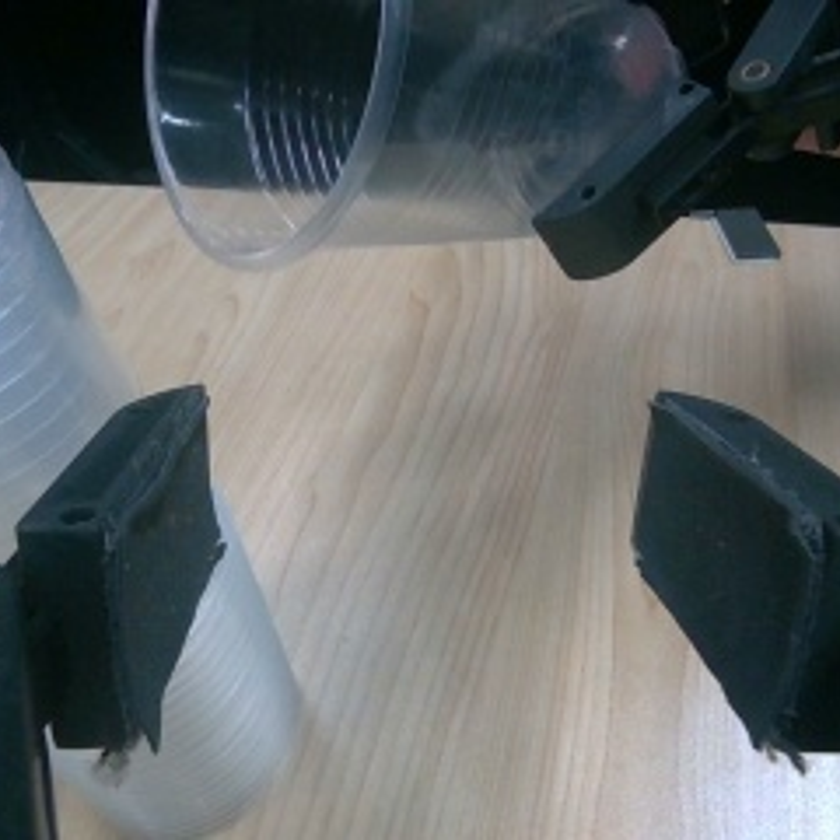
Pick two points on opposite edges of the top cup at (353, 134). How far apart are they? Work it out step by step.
Actual size ≈ 8.9 cm
Opposite edges: (152, 134), (621, 134)
Size in the image = 621 - 152 = 469 px
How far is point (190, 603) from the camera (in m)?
0.10
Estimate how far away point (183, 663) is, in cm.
17.0
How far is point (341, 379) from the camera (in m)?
0.35
